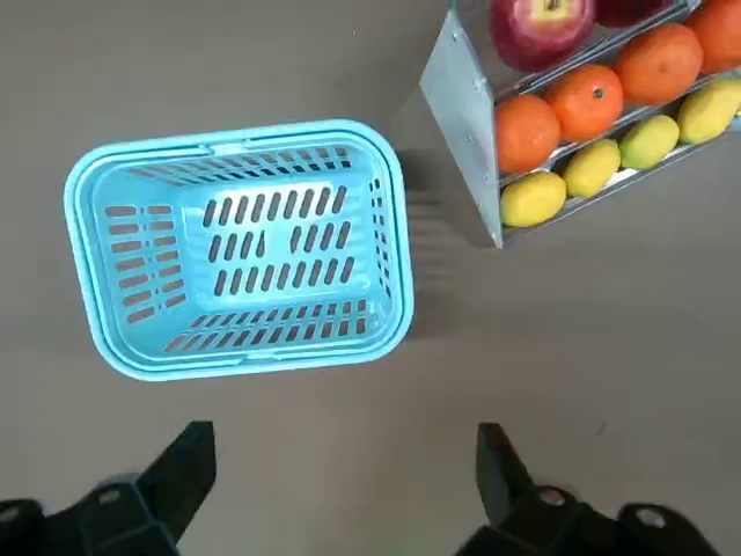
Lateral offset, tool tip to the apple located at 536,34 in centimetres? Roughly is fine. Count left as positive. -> -12
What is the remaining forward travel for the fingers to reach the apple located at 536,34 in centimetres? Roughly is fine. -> 20
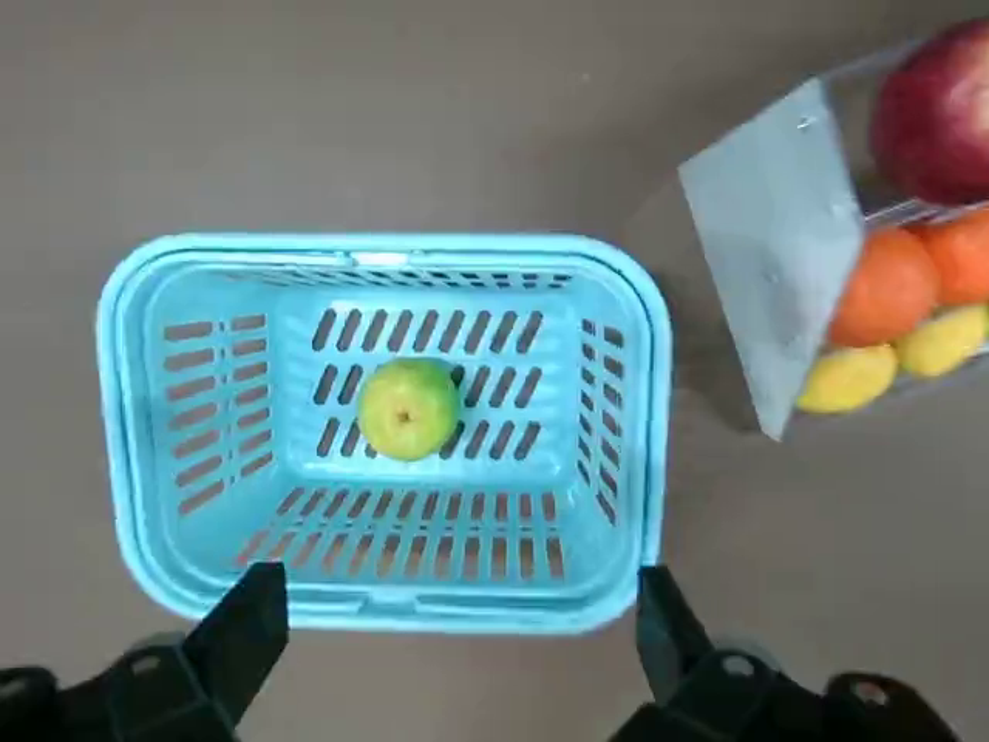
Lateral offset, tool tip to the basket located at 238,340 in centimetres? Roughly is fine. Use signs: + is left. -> 19
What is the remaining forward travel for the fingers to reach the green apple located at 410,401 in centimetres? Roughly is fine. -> 29
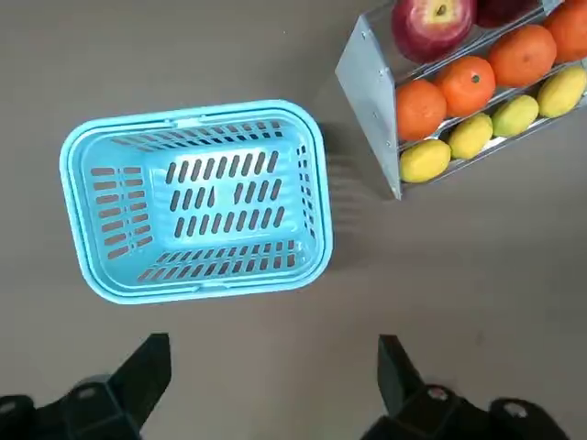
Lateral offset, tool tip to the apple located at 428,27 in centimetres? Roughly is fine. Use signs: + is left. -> -13
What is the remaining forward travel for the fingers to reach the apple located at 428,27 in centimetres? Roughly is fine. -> 20
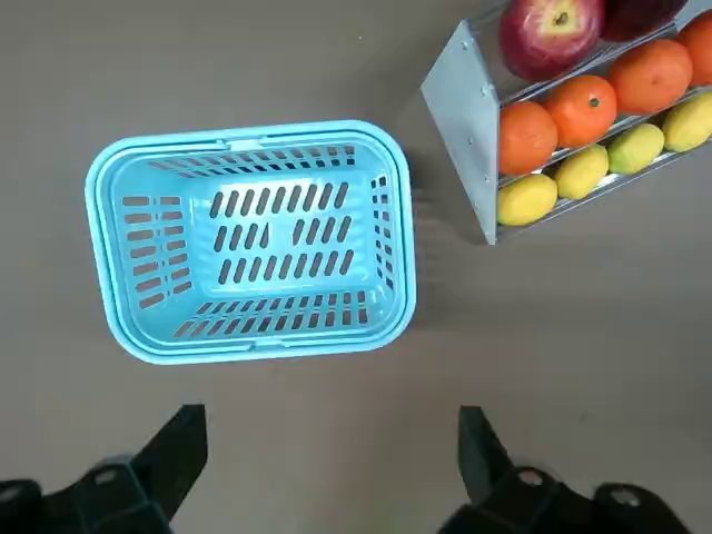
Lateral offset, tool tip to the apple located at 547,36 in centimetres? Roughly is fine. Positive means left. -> -15
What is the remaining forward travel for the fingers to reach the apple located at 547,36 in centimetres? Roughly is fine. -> 20
